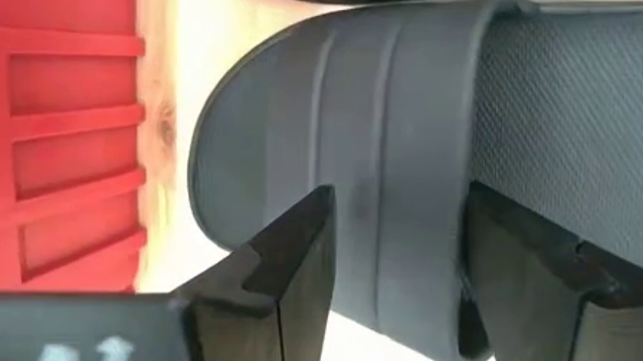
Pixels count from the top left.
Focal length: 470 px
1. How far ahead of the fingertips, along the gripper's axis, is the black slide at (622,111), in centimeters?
1.5
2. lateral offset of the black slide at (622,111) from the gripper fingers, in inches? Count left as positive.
-2.2
